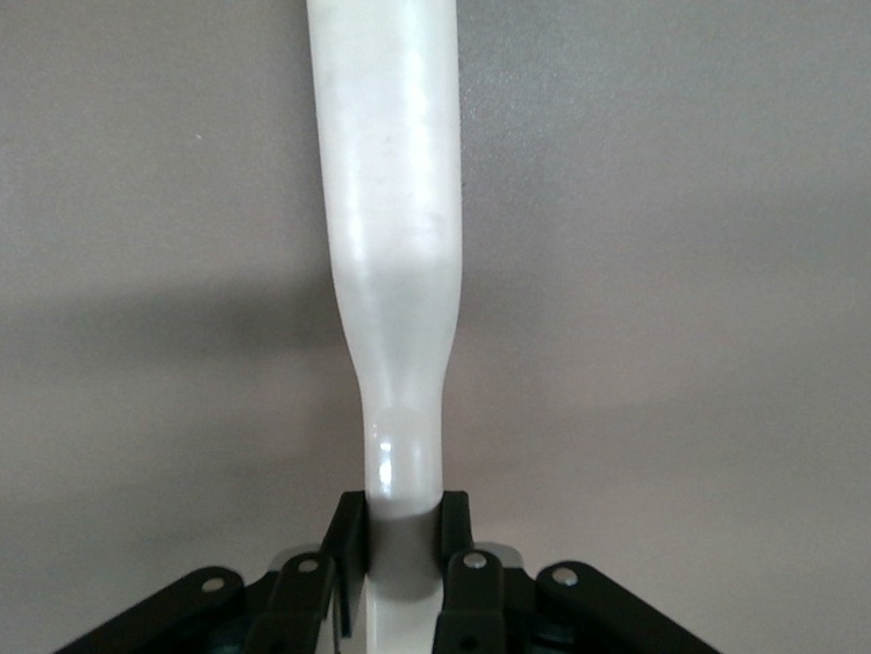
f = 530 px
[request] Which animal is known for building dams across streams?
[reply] The beaver
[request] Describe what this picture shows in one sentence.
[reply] A smooth white object that narrows toward one end is held between two black jaws in front of a plain grey surface.
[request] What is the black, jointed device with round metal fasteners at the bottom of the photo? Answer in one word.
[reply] Gripper
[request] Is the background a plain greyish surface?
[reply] Yes, the background is a plain greyish surface.
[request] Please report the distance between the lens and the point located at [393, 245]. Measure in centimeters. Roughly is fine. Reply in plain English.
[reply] The distance between the lens and the point located at [393, 245] is 14 centimetres.
